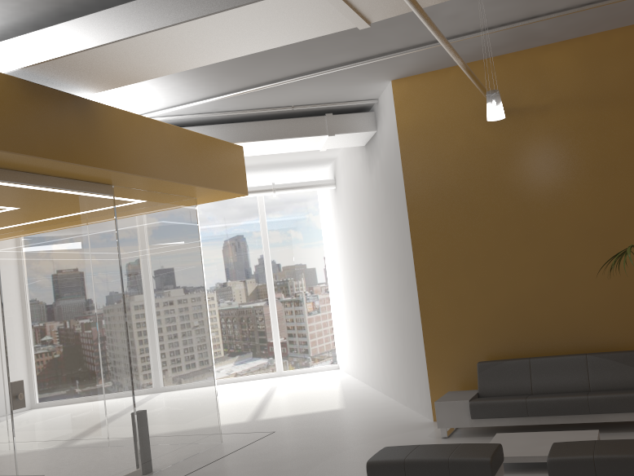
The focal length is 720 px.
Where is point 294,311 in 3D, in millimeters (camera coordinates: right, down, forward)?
(-536, 1765, 17246)

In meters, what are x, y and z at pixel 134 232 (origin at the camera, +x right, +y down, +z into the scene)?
(-2.13, -0.06, 8.42)

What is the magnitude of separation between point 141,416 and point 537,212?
5.27 metres

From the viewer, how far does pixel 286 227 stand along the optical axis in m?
17.4

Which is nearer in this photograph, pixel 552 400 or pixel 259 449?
pixel 552 400

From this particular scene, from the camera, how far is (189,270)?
9.38 metres

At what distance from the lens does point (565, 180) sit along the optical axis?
874 cm

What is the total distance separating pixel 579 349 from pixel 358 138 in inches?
179

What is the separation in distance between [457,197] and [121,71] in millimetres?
4516

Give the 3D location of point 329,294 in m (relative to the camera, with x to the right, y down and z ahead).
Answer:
(0.30, 1.37, 17.40)

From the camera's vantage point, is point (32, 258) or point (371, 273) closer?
point (32, 258)

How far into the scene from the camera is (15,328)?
661 centimetres

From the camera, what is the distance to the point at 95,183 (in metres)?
7.92

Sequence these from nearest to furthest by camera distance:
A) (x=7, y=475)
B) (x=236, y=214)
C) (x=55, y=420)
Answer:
1. (x=7, y=475)
2. (x=55, y=420)
3. (x=236, y=214)

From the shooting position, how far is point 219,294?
17.1 meters

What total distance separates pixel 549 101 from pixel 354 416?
198 inches

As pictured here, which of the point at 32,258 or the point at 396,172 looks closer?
the point at 32,258

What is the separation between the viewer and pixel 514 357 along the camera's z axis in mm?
8897

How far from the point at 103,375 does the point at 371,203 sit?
5.52 metres

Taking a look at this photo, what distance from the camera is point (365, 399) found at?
11842mm

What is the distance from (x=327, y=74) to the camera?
9054mm

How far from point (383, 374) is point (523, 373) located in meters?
3.97

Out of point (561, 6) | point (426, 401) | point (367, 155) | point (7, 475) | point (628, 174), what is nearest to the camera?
point (7, 475)
